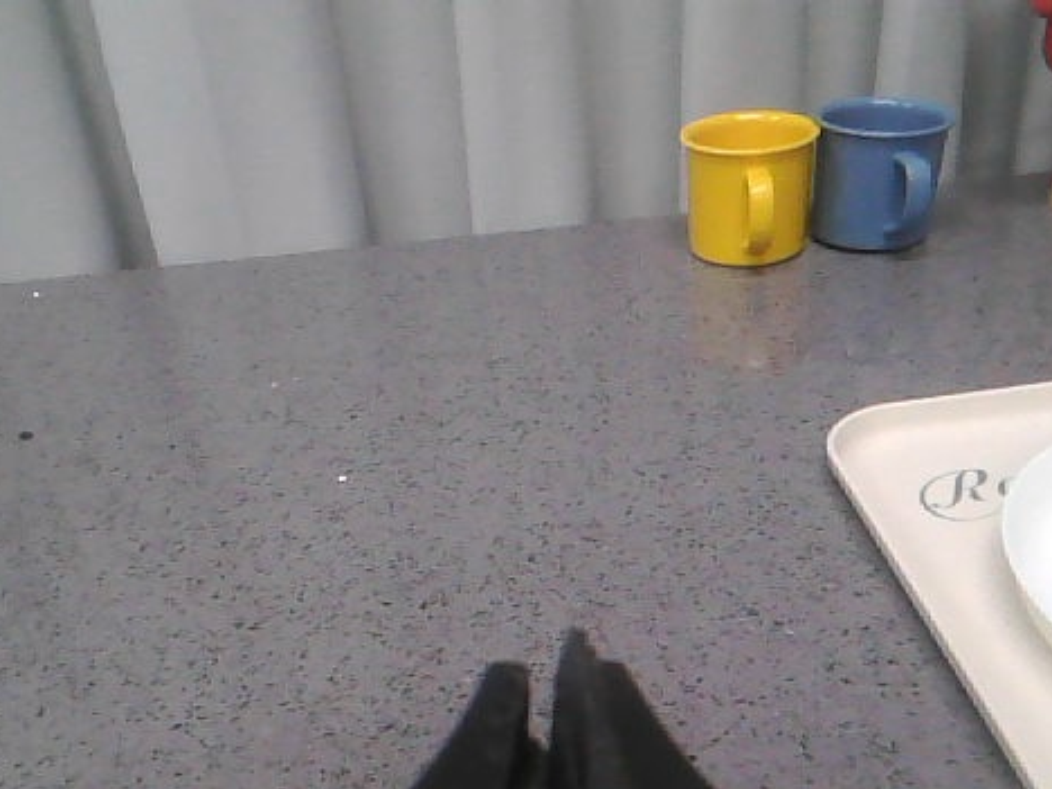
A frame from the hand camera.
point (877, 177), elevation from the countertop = 46 millimetres
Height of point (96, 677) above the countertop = 0 millimetres
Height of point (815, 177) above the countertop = 40 millimetres
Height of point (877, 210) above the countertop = 27 millimetres
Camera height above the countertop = 243 millimetres
